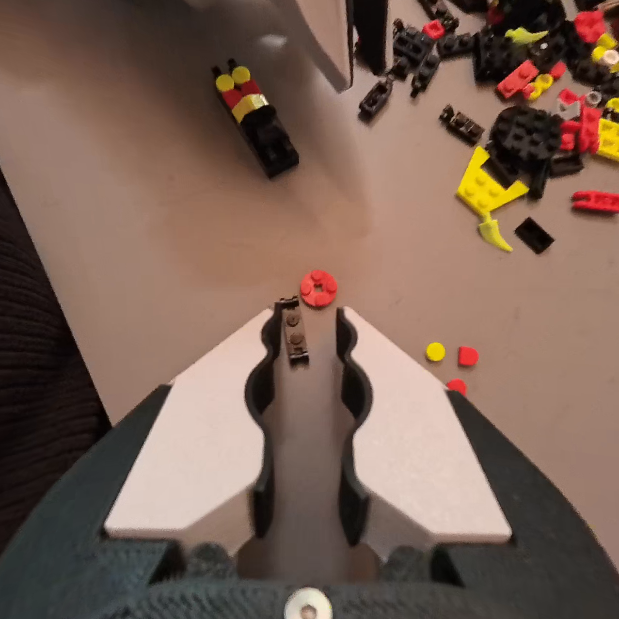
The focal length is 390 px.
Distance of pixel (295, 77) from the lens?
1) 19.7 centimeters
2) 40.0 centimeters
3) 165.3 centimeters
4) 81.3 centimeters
1
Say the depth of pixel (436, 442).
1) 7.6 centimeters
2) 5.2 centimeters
1
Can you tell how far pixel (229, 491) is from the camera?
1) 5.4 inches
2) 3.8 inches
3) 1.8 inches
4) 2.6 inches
4
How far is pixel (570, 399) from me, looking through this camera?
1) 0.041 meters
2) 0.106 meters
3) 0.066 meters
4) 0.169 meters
4
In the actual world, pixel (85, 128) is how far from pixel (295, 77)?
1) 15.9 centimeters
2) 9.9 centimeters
2
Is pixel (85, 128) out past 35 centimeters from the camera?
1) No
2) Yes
1
